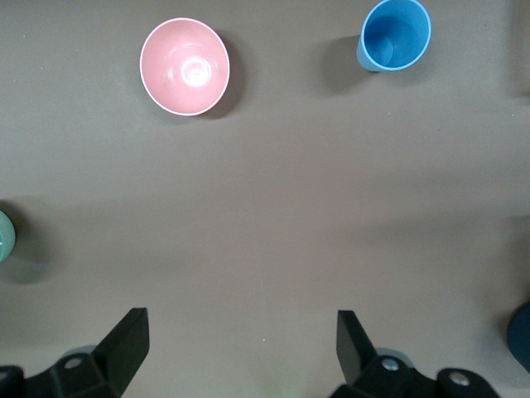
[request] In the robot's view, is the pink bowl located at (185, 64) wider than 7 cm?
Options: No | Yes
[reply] Yes
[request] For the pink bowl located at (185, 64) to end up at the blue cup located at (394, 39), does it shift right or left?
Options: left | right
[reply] right
